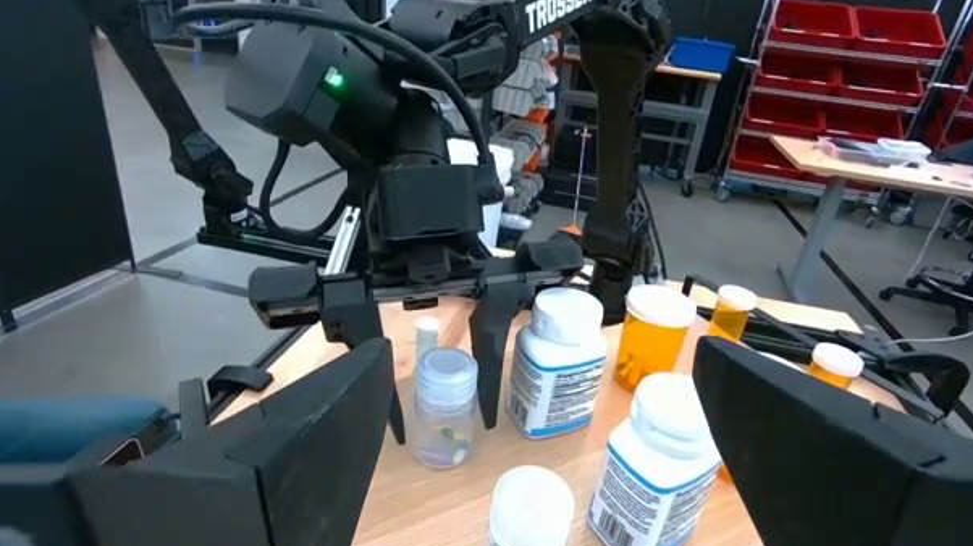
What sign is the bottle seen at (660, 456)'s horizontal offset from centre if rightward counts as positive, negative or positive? positive
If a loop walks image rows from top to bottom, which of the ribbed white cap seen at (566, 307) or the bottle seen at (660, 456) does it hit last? the bottle
